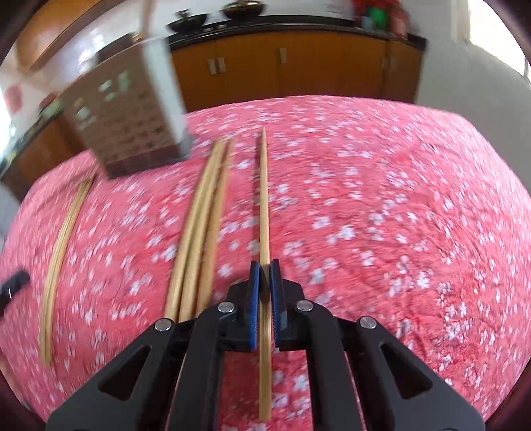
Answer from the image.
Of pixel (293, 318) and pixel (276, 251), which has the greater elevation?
pixel (293, 318)
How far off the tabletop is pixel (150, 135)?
4.1 cm
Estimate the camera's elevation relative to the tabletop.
12.3 cm
